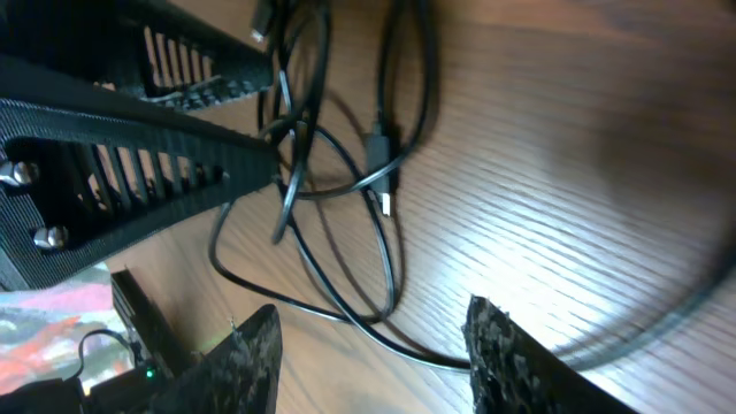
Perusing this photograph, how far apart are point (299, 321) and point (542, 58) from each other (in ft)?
0.685

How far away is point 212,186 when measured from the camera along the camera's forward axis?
0.110 metres

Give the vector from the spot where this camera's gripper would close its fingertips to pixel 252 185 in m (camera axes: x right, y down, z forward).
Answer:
(-0.035, -0.041, 0.021)

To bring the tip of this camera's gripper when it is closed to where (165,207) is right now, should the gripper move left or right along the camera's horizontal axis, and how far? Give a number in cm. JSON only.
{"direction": "left", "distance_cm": 5.8}

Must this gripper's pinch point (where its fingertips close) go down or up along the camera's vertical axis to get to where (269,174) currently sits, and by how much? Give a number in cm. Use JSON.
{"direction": "up", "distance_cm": 4.4}

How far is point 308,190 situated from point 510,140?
0.122m

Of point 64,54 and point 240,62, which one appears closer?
point 64,54

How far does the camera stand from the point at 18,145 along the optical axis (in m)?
0.083

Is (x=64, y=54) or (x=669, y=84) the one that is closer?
(x=669, y=84)

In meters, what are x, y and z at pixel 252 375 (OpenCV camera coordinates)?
(-0.022, 0.033, 0.073)

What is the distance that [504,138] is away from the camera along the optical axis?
13.8cm

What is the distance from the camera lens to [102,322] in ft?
3.050

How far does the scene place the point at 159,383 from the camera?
40.5cm

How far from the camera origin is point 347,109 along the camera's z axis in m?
0.189

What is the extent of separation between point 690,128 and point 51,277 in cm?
18.3

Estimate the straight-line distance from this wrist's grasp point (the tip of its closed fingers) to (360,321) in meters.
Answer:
0.114

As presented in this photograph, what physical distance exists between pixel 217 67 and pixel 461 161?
0.116m

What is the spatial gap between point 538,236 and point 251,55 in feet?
0.470

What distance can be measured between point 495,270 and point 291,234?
0.444 feet

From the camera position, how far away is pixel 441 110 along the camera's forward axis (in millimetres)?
154

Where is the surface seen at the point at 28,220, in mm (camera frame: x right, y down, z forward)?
(-86, 4, 94)

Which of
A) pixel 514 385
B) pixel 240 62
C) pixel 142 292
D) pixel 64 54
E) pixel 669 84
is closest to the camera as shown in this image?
pixel 514 385

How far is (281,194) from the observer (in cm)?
24.1

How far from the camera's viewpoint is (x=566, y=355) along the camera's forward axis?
5.36 inches

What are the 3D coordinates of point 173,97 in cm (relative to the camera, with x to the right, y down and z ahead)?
(-9.0, -5.1, 17.4)

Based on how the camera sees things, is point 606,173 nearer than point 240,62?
Yes

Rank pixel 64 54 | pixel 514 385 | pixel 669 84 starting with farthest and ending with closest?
pixel 64 54
pixel 669 84
pixel 514 385
